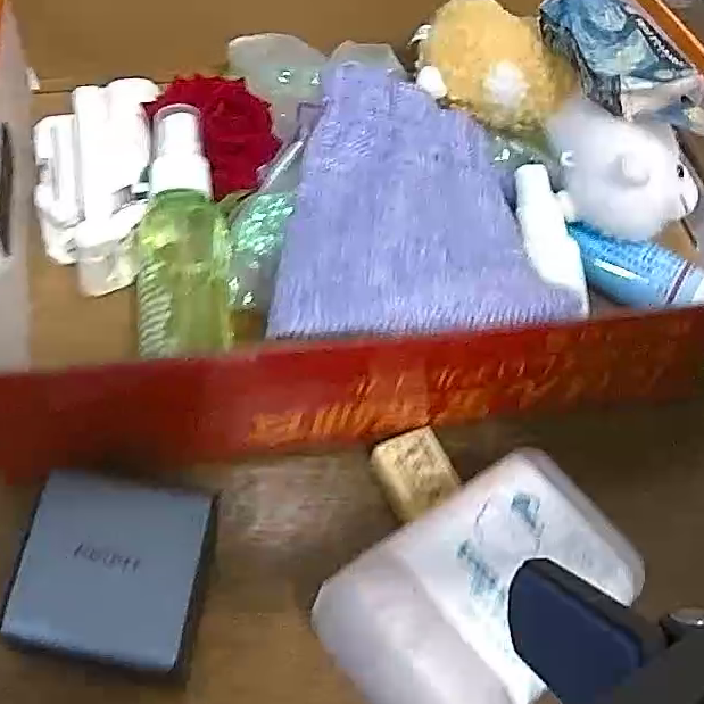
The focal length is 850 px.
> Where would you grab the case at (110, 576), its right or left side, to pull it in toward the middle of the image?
Right.
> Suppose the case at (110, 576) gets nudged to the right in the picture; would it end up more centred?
Yes.
